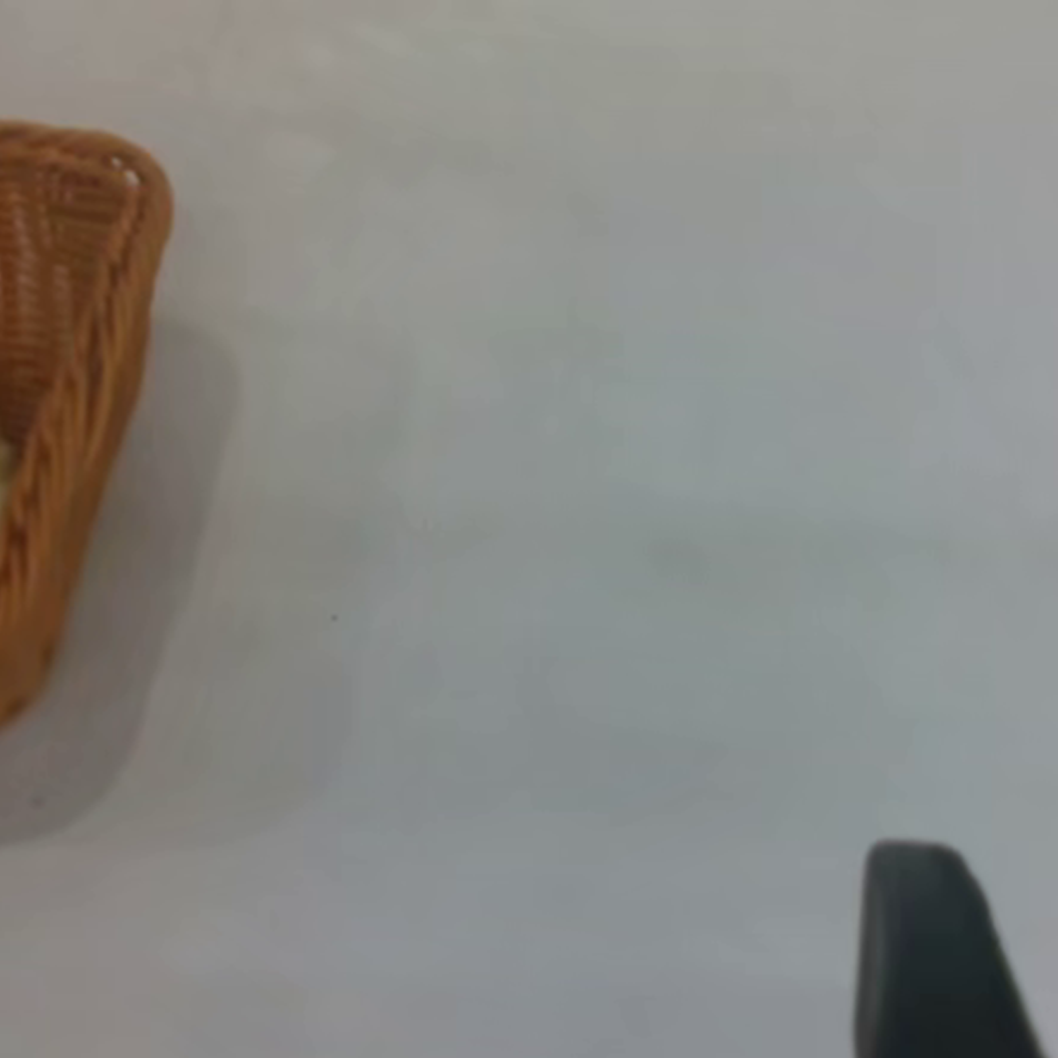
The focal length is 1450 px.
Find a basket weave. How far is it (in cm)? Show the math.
Position in the image: (17, 232)
Endpoints: (8, 125), (8, 720)
Size in pixels = 720 - 125 = 595 px
Physical size ~ 18.8 cm
Depth = focal length * physical size / size in pixels = 1450 * 18.8 / 595 = 45.8 cm
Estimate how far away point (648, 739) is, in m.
0.456
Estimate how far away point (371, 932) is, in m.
0.419
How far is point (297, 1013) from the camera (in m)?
0.407
